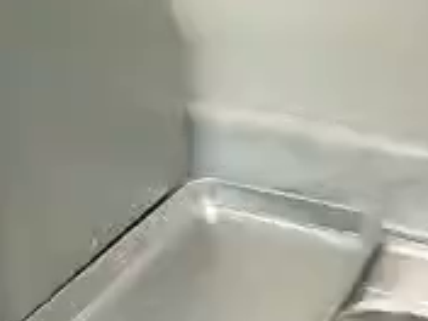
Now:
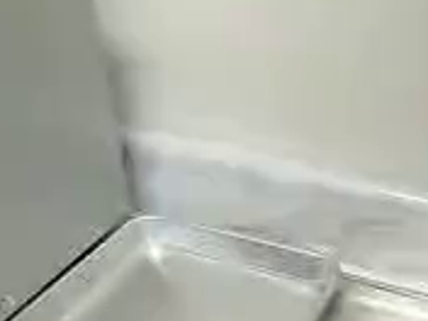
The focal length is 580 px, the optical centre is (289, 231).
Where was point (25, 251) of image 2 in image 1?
[106, 202]
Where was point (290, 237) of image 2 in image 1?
[335, 195]
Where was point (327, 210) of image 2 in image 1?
[369, 171]
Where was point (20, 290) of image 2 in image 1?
[101, 236]
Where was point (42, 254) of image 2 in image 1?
[119, 205]
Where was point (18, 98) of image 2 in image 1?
[107, 63]
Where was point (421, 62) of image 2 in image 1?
out of view
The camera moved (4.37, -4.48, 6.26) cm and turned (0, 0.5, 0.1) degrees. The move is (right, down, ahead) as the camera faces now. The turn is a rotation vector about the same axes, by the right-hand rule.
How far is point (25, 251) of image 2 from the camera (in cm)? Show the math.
Match in image 1: (106, 202)
Lens distortion: small
With the camera's turn undone = (106, 202) rotated by (0, -0.5, -0.1) degrees = (100, 202)
Disparity in x = 100 - 25 = 75 px
Pixels from centre = 100 - 289 = -189 px
Depth = (focal length × move right - pixels from centre × move ahead) / disparity = (580 × 4.37 - (-189) × 6.26) / 75 = (2534.6 - (-1183.14)) / 75 = 3717.74 / 75 = 49.6 cm
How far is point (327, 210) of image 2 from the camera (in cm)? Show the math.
Match in image 1: (369, 171)
Lens distortion: small
With the camera's turn undone = (369, 171) rotated by (0, -0.5, -0.1) degrees = (364, 171)
Disparity in y = 171 - 210 = -39 px
Pixels from centre = 171 - 231 = -60 px
Depth = (focal length × move down - pixels from centre × move ahead) / disparity = (580 × (-4.48) - (-60) × 6.26) / (-39) = (-2598.4 - (-375.6)) / (-39) = -2222.8 / (-39) = 57.0 cm
